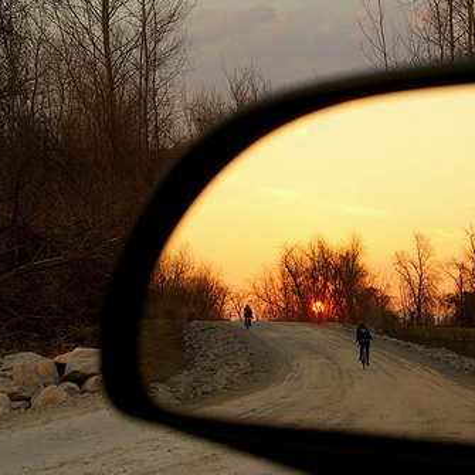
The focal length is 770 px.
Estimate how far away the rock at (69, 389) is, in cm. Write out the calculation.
Edge pixels: (62, 382), (79, 394)
Real size ≈ 33.6 cm
Size in the image = √((79 − 62)² + (394 − 382)²) = 21 px
Distance from the camera = focal length × real size / size in the image = 770 × 33.6 / 21 = 1232.0 cm
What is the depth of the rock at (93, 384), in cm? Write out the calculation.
Edge pixels: (81, 386), (103, 386)
Real size ≈ 35.1 cm
Size in the image = 103 − 81 = 22 px
Distance from the camera = focal length × real size / size in the image = 770 × 35.1 / 22 = 1228.5 cm
